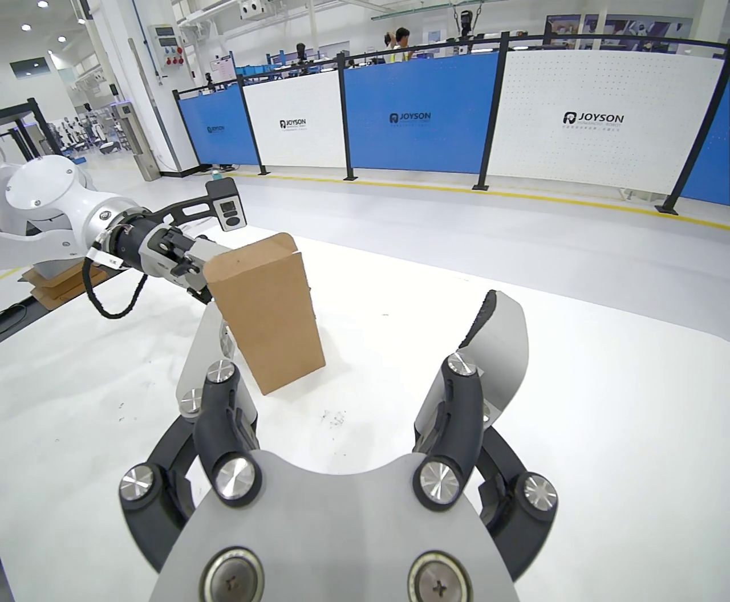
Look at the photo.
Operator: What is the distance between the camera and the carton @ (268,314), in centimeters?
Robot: Roughly 25.6 cm.
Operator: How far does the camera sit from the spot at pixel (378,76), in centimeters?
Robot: It's about 229.9 cm away.
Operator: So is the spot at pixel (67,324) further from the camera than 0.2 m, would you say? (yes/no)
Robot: yes
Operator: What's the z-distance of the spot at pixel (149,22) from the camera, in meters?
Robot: About 3.085 m.
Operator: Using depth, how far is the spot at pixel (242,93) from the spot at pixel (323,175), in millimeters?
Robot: It comes to 1236 mm.
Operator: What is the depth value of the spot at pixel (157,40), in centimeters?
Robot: Looks like 320.4 cm.
